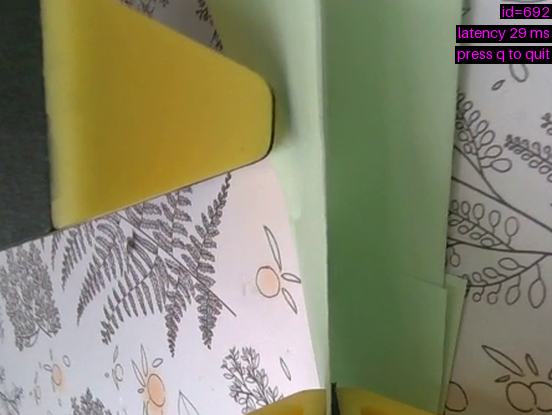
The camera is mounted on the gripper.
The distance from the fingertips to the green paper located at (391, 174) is 4.7 cm.
